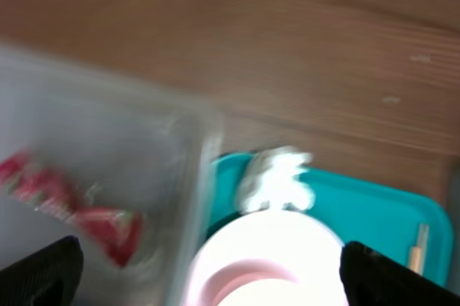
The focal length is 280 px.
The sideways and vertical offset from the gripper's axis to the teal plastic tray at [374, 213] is 18.9 cm to the right and 13.3 cm down.
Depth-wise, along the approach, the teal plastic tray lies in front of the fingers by 18.9 cm.
